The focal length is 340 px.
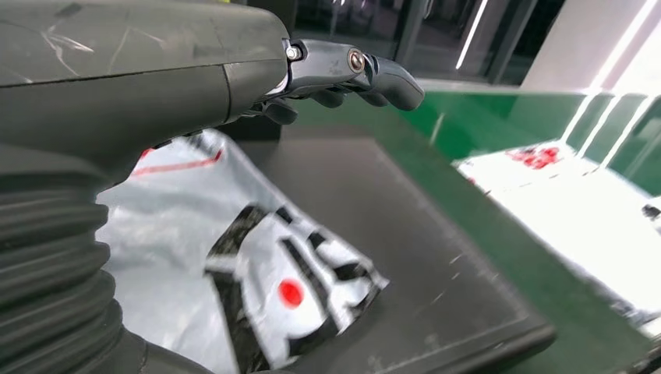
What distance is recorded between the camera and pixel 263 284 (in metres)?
0.22

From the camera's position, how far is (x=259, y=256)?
23.7 centimetres

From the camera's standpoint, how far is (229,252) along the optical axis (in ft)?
0.79
